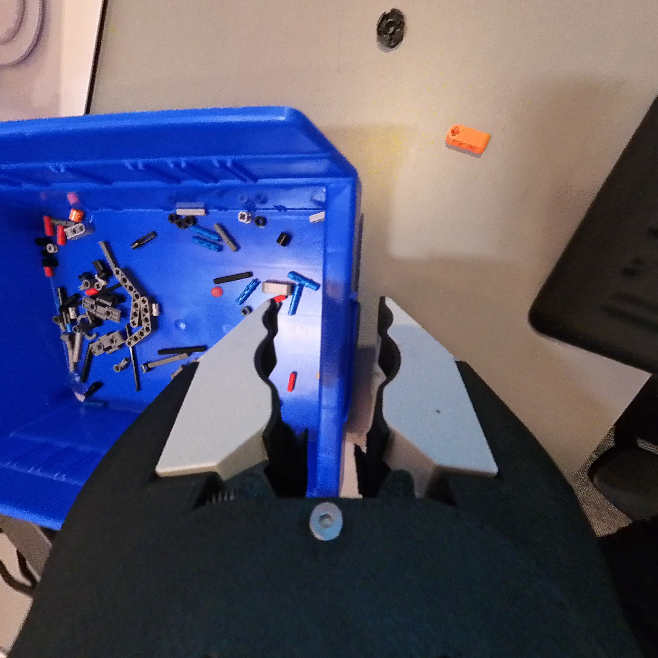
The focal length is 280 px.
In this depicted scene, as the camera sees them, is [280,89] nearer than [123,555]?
No

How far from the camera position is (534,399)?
19.3 cm

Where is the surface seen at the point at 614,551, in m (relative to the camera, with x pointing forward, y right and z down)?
(0.225, 0.233, 0.181)

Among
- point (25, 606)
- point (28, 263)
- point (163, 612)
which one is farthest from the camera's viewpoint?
point (25, 606)

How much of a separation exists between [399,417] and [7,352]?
324 millimetres

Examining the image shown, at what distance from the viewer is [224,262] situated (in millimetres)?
214

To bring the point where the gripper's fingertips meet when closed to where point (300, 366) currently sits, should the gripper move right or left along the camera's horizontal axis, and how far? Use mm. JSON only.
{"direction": "left", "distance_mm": 23}

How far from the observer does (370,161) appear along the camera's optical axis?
0.180 meters

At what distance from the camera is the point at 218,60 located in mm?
184

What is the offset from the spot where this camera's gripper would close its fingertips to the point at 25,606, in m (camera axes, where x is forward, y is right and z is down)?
(0.282, -0.477, 0.452)

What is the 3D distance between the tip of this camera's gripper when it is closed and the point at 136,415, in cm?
23.6

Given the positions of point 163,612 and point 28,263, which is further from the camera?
point 28,263

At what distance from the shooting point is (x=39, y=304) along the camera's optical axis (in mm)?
244

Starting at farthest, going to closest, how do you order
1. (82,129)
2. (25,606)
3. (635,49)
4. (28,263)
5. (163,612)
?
1. (25,606)
2. (28,263)
3. (635,49)
4. (82,129)
5. (163,612)

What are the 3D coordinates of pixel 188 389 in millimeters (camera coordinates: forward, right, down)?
(81, -41, 18)

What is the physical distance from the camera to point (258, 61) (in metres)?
0.179

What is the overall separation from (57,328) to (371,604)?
0.343 m

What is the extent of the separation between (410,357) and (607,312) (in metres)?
0.146

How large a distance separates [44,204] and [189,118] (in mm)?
207

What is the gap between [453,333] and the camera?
194mm

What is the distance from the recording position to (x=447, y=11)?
155mm

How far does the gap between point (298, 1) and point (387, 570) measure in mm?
268

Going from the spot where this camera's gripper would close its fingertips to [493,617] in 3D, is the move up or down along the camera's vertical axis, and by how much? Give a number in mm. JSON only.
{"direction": "down", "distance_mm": 56}

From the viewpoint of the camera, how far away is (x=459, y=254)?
18.2cm

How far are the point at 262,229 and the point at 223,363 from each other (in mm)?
140

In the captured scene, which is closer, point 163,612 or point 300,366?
point 163,612

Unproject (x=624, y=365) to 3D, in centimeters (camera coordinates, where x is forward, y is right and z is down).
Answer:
(17.7, 18.9, 2.4)
